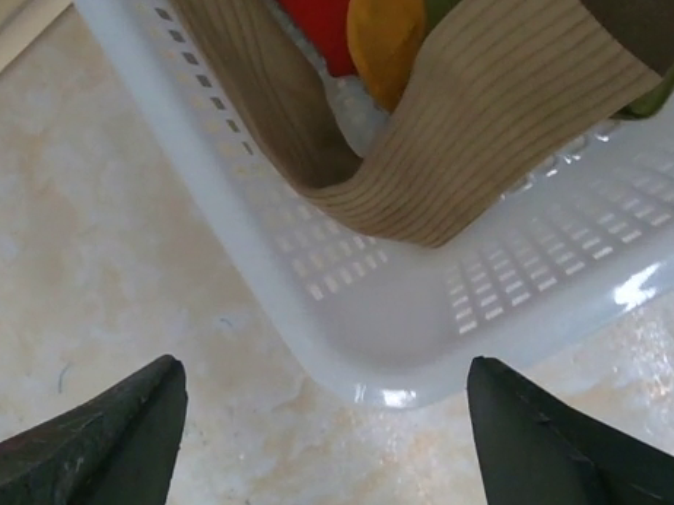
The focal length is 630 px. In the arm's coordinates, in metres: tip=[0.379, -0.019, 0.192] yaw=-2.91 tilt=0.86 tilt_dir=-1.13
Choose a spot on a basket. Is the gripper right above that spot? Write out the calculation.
Basket: pixel (601, 219)
Going straight down, the gripper lands at: (386, 330)
Gap right in the image ≈ 0.076 m
Gap up in the image ≈ 0.041 m
Image right, in the arm's axes = (cos(yaw), sin(yaw)) = (cos(-2.91), sin(-2.91)) = (-0.973, -0.230)
Image up, in the arm's axes = (-sin(yaw), cos(yaw)) = (0.230, -0.973)
Move = gap right · image right + gap up · image up = 0.076 · (-0.973, -0.230) + 0.041 · (0.230, -0.973) = (-0.065, -0.057) m
New position = tip + move = (0.379, -0.019) + (-0.065, -0.057) = (0.314, -0.076) m
Distance to move = √((-0.065)² + (-0.057)²) = 0.086 m
Lined up (within 0.02 m)? 0.086 ≥ 0.02, so no
